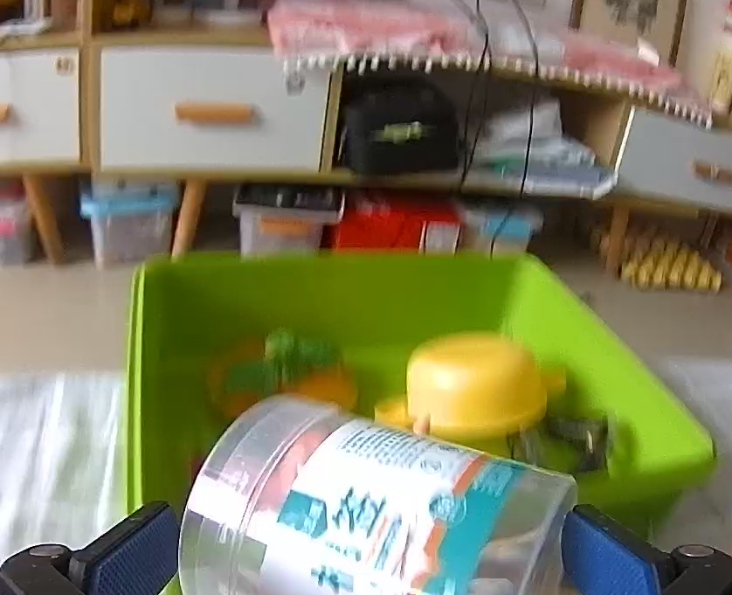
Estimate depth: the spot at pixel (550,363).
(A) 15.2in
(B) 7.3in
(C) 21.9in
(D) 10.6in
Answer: A
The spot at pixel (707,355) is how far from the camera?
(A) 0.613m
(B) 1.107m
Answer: B
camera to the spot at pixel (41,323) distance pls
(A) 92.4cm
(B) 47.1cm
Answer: A
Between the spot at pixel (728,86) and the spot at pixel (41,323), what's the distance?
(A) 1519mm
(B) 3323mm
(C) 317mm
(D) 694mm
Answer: A
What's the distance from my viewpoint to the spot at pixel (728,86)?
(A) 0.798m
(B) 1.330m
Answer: B
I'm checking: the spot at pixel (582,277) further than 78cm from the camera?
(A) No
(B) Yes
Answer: B
